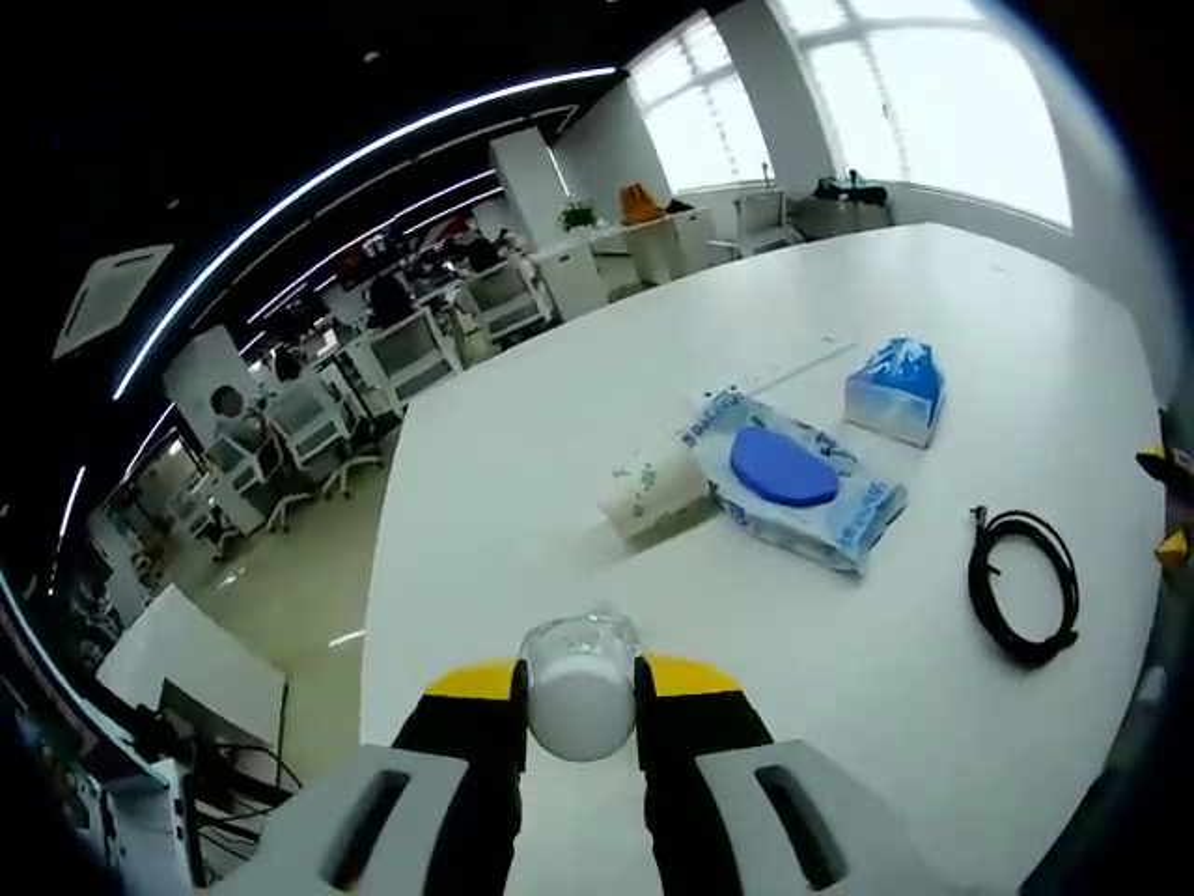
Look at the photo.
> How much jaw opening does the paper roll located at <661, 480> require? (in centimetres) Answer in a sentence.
For the paper roll located at <661, 480>, the width is 5.5 centimetres.
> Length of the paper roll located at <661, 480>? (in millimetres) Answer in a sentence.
The actual length of the paper roll located at <661, 480> is close to 83 millimetres.
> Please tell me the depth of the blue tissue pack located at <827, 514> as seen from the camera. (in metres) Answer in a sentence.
Relative to the camera, the blue tissue pack located at <827, 514> sits at a depth of 0.277 metres.
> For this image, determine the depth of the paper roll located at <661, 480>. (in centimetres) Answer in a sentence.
Relative to the camera, the paper roll located at <661, 480> sits at a depth of 31.4 centimetres.
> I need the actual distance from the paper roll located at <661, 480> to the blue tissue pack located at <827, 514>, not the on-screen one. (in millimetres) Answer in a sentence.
The vector from the paper roll located at <661, 480> to the blue tissue pack located at <827, 514> has a length of 141 millimetres.
